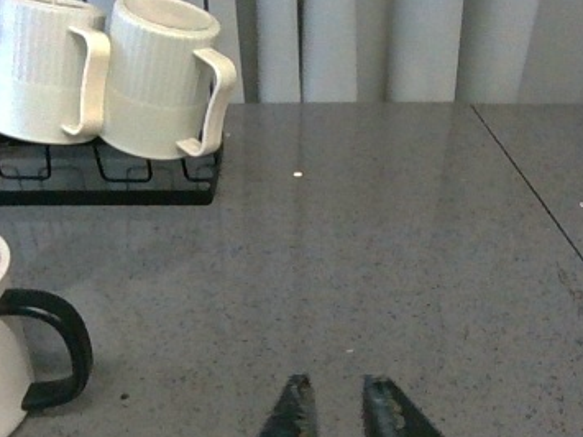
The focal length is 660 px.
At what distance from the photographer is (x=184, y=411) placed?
32.7 centimetres

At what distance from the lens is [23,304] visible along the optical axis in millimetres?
283

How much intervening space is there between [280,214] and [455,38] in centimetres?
34.9

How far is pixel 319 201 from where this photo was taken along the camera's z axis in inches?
21.16

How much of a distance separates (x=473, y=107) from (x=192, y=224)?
1.276 feet

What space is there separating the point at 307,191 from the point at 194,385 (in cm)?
24.8

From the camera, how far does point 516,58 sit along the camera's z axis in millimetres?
758

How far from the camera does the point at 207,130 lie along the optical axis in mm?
464

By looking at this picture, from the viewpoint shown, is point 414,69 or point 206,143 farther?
point 414,69

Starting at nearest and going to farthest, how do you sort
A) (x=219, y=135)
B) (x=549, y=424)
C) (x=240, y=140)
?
(x=549, y=424) → (x=219, y=135) → (x=240, y=140)

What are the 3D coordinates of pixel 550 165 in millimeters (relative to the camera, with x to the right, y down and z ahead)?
(235, -48, 604)

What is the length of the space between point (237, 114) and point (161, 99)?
270 mm

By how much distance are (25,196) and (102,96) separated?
124 mm

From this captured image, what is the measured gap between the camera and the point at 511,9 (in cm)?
72.6

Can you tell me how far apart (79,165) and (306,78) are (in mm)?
290

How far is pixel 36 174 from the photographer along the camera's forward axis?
575 mm

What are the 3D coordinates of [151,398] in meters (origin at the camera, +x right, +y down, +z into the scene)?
(-0.073, 0.094, 0.335)

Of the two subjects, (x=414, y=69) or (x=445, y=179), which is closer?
(x=445, y=179)

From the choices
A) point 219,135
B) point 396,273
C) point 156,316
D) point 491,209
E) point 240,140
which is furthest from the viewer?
point 240,140

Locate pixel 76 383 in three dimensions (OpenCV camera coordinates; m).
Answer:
(-0.102, 0.078, 0.303)

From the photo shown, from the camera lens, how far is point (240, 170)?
594mm

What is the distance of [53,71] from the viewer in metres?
0.461

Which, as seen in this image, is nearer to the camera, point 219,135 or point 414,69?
point 219,135
